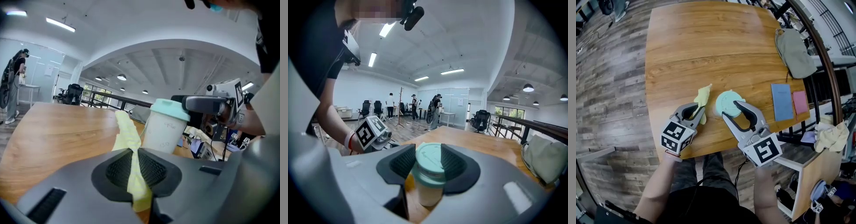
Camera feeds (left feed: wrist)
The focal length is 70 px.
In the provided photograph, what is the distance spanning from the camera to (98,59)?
77.11 inches

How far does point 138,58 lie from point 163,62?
1.407 metres

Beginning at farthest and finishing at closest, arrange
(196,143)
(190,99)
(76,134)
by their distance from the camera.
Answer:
(196,143) > (76,134) > (190,99)

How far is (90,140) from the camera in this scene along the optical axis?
0.213m

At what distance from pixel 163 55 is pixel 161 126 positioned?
3.952 m

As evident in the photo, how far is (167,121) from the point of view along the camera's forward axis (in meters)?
0.117

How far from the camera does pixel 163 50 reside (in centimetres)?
247.8

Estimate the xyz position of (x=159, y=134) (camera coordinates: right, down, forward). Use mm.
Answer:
(36, 40, 125)

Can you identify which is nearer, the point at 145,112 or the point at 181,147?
the point at 181,147

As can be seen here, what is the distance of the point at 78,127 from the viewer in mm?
260

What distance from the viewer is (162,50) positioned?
2.491 meters

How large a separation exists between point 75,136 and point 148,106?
88.7 centimetres

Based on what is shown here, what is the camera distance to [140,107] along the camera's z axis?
0.797 m

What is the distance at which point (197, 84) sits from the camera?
3.987 metres

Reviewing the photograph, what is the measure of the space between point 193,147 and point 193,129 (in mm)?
222

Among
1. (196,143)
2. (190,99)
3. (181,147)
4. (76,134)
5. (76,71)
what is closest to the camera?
(190,99)

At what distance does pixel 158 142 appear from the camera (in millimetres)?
126

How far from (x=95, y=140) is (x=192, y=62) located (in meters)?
4.172

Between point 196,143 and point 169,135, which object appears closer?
point 169,135

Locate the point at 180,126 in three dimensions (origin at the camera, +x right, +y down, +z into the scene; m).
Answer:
(0.070, 0.025, 0.114)

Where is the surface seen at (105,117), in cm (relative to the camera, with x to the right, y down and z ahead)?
(-28.2, 4.5, 55.3)

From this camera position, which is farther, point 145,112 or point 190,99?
point 145,112

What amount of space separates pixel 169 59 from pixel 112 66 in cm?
389.9
